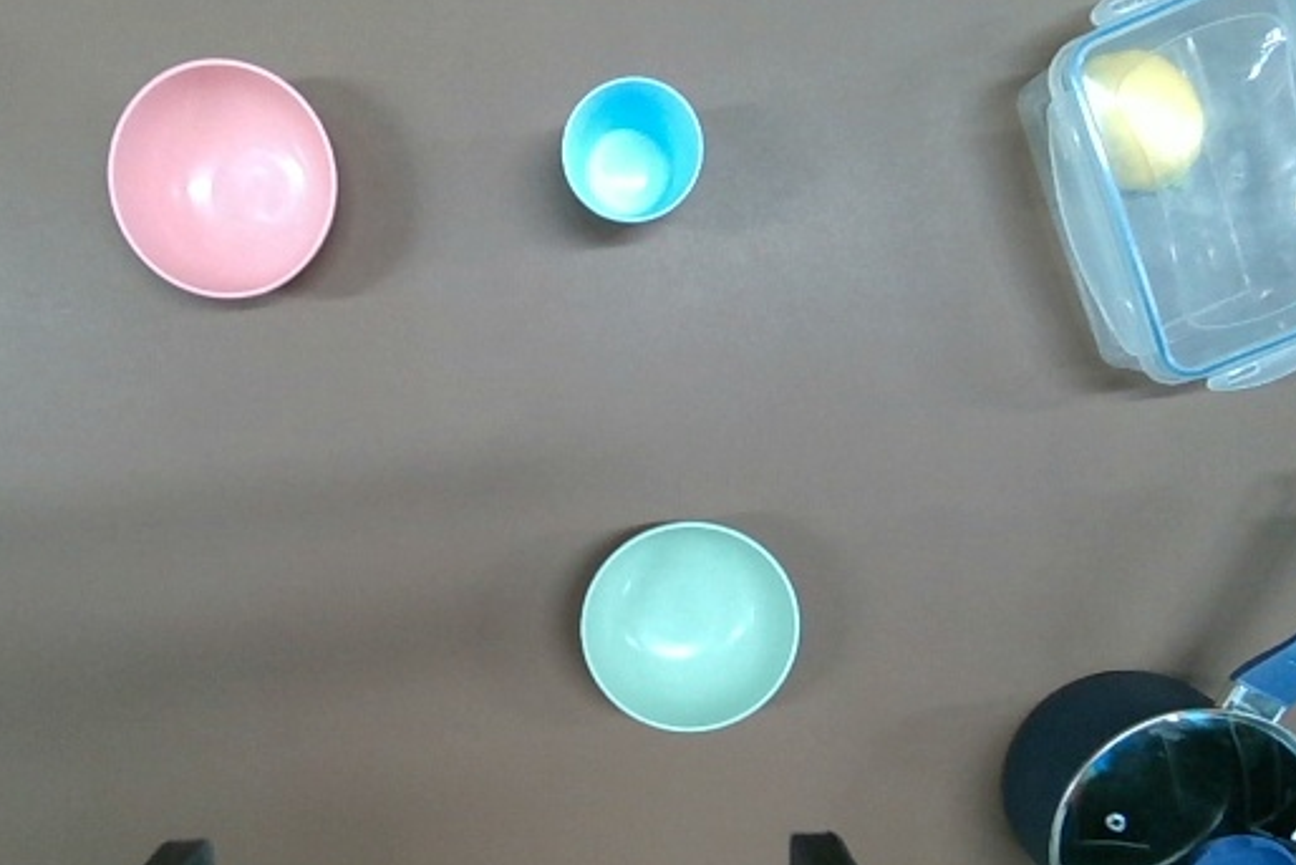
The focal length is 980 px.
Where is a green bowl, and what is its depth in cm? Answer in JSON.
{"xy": [692, 614], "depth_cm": 65.2}
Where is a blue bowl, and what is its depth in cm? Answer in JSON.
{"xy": [634, 137], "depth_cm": 59.6}
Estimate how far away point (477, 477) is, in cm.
64.3
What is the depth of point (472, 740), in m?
0.675
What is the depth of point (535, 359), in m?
0.629
